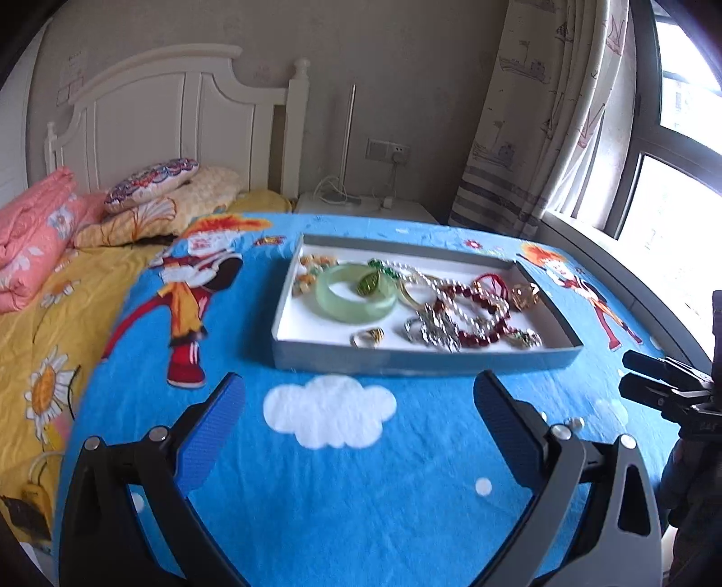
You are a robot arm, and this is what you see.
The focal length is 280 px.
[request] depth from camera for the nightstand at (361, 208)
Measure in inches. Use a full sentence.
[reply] The distance from the camera to the nightstand at (361, 208) is 37.8 in.
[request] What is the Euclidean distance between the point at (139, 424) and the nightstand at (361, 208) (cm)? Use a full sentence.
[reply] The vector from the point at (139, 424) to the nightstand at (361, 208) has a length of 93.6 cm.
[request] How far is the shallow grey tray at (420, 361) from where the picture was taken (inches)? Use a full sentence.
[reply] The shallow grey tray at (420, 361) has a depth from the camera of 7.6 in.
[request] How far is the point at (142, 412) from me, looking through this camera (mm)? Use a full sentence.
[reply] The estimated depth of the point at (142, 412) from the camera is 137 mm.
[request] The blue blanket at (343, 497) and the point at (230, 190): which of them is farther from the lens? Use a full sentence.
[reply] Of the pair the blue blanket at (343, 497) and the point at (230, 190), the one farther out is the point at (230, 190).
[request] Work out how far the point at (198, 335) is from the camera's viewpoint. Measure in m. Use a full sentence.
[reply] The range from the camera to the point at (198, 335) is 0.205 m.
